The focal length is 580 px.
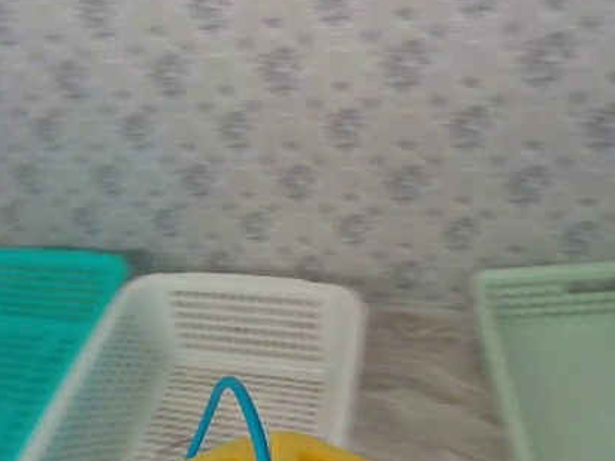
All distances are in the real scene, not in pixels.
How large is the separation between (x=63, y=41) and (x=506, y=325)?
1.822 feet

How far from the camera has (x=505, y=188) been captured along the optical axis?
23.41 inches

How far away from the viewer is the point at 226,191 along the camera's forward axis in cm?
66.4

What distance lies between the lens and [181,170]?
65.7 cm

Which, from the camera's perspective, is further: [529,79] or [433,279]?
[433,279]

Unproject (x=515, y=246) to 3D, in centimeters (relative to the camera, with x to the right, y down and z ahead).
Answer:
(22.0, 1.8, 63.8)

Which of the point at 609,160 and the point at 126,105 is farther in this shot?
the point at 126,105

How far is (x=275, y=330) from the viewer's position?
2.040 ft

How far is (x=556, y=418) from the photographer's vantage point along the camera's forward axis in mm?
564

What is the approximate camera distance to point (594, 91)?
51.8 centimetres

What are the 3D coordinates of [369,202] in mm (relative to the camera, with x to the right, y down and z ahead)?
(65, -30, 636)

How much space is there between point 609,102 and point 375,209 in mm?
238

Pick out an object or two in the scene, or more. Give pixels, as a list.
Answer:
- blue cable [257, 436]

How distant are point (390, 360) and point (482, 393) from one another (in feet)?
0.33

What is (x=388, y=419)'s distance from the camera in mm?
584

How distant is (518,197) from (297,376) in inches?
11.54

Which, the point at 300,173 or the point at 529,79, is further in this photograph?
the point at 300,173

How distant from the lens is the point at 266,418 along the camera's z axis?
0.59 m
